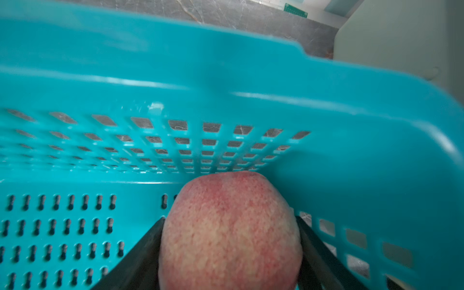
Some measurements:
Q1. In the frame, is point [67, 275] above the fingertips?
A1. no

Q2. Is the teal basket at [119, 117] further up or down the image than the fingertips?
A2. up

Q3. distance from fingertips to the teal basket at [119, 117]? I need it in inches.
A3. 3.2 in

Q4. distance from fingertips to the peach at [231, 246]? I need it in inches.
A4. 1.2 in

